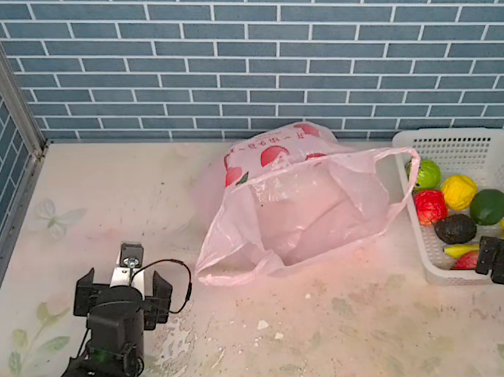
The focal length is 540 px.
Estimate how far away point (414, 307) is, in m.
0.98
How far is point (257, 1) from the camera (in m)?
1.00
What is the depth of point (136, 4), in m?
1.01
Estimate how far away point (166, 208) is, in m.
1.12
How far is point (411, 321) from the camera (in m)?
0.96
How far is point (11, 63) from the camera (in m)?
1.11
